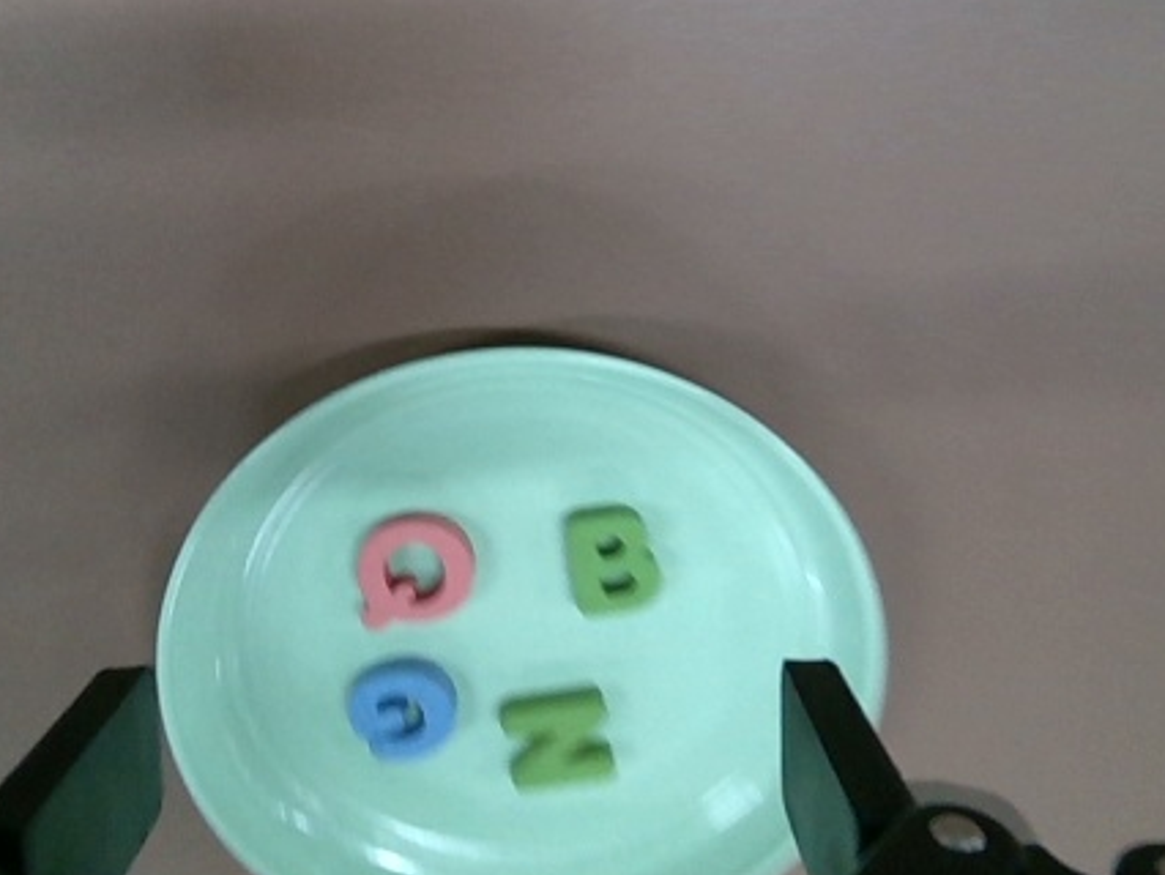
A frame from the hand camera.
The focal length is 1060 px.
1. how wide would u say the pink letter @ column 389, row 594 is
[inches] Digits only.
1.3
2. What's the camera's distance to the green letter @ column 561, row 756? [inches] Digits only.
12.3
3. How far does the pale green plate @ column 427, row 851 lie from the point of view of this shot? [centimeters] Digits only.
32.3
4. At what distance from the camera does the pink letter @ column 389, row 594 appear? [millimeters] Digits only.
296
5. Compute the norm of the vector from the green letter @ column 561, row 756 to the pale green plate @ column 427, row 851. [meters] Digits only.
0.055
